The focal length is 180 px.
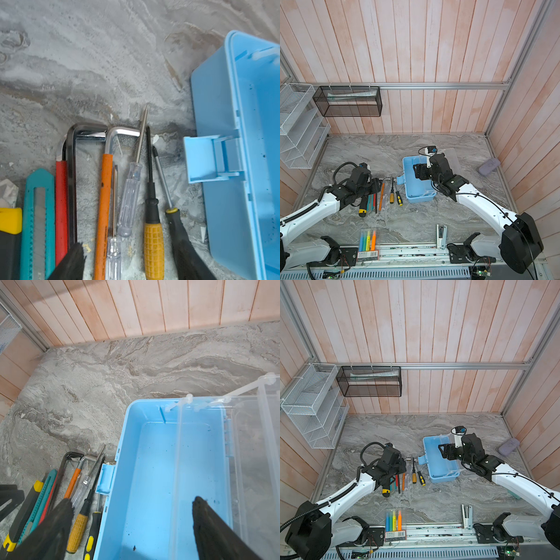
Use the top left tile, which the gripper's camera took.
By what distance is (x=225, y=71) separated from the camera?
0.692 feet

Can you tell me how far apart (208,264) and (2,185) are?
25.6 centimetres

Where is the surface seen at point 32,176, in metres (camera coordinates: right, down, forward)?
(-0.101, 0.032, 0.163)

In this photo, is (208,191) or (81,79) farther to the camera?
(208,191)

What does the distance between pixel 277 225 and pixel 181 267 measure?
29.4cm

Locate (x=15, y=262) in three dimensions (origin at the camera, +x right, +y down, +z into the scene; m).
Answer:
(-0.106, 0.097, 0.143)

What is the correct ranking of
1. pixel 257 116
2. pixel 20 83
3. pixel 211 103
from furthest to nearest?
pixel 257 116 > pixel 211 103 > pixel 20 83

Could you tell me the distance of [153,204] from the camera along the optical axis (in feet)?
0.667

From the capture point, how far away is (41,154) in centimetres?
17.7

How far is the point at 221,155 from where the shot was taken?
20.8 centimetres

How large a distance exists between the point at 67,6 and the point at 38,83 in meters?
0.098

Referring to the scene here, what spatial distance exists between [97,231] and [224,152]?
6.29 inches

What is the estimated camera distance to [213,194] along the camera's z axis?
228 mm

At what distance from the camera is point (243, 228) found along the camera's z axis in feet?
0.611

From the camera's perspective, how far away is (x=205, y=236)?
24.1 centimetres

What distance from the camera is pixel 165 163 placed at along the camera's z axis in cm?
23.5

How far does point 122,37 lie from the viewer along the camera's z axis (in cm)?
24.0

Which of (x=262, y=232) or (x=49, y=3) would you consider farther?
(x=262, y=232)

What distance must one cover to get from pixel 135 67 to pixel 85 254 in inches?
8.36

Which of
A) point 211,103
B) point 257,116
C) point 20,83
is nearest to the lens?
point 20,83

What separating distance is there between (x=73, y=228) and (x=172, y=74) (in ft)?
0.723

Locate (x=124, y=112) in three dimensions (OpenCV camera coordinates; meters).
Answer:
(-0.020, -0.030, 0.222)

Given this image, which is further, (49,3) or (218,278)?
(218,278)
